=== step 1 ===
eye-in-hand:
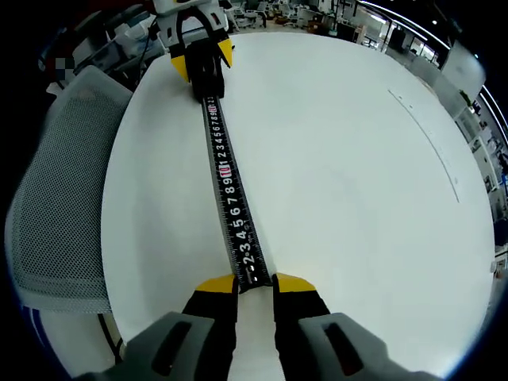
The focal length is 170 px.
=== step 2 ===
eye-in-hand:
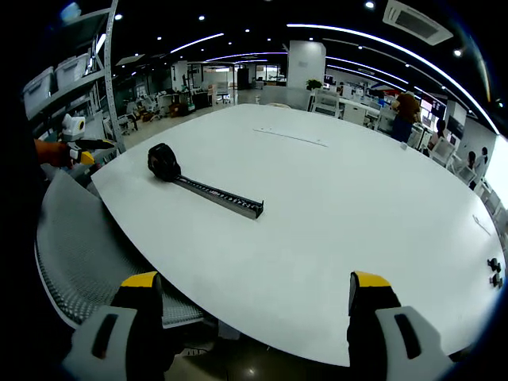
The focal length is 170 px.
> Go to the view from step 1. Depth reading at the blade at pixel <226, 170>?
approx. 15.2 centimetres
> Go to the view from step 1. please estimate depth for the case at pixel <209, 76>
approx. 17.2 centimetres
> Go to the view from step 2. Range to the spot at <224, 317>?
approx. 16.2 centimetres
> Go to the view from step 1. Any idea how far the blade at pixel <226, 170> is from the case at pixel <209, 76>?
approx. 13.8 centimetres
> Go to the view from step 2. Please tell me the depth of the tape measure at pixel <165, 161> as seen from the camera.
approx. 34.1 centimetres
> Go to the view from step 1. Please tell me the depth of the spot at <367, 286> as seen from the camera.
approx. 11.7 centimetres
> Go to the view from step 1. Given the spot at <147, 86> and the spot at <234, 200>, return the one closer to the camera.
the spot at <234, 200>
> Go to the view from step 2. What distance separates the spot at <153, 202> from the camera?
approx. 31.3 centimetres
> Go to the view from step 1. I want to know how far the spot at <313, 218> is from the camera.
approx. 14.4 centimetres
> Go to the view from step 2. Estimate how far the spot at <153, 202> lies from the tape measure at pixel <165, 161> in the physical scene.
approx. 9.9 centimetres
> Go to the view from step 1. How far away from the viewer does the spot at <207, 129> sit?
approx. 17.8 centimetres
